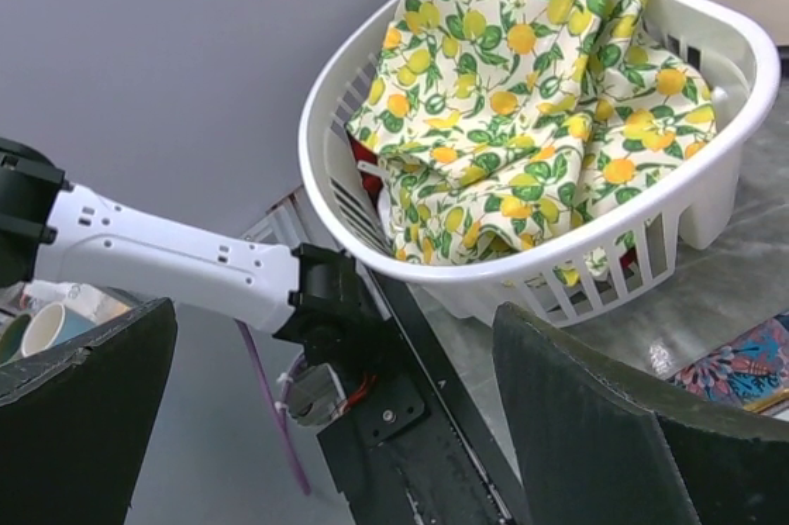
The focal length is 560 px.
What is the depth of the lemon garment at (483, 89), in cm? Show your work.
Real size ≈ 27.7 cm
Edges: (349, 127), (657, 42)
Size in the image = √((657 - 349)² + (127 - 42)²) = 320 px
Depth = focal length × real size / size in the image = 560 × 27.7 / 320 = 48.5 cm
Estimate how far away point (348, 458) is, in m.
0.525
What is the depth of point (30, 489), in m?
0.084
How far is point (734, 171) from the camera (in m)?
0.392
